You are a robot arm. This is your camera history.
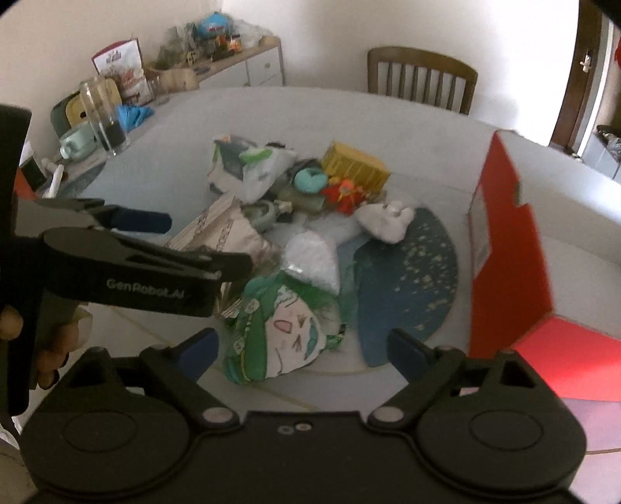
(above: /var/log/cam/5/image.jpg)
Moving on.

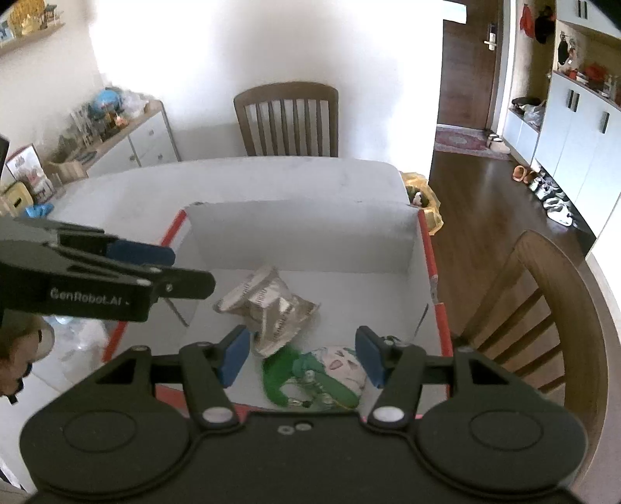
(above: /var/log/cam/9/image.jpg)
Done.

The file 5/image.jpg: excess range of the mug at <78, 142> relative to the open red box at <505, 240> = 28 centimeters
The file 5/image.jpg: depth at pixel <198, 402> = 6 centimeters
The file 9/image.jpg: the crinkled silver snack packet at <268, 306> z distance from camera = 30 centimeters
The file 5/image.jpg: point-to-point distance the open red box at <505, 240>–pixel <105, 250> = 25 centimeters
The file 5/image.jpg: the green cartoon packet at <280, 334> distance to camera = 18 centimeters
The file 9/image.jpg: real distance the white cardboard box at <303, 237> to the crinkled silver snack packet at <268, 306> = 9 centimeters
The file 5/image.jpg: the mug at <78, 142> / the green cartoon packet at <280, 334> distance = 65 centimeters
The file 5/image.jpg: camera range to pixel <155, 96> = 65 centimeters
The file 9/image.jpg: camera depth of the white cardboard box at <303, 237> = 34 centimeters
